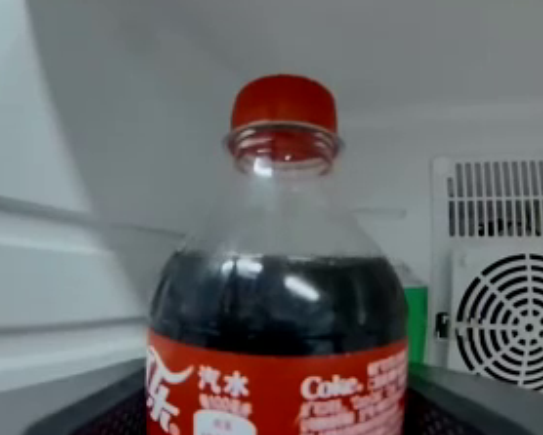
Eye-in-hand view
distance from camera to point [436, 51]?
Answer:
11.6 cm
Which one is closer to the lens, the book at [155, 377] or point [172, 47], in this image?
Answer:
No book in view
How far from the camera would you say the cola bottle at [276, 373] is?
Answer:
6.0 cm
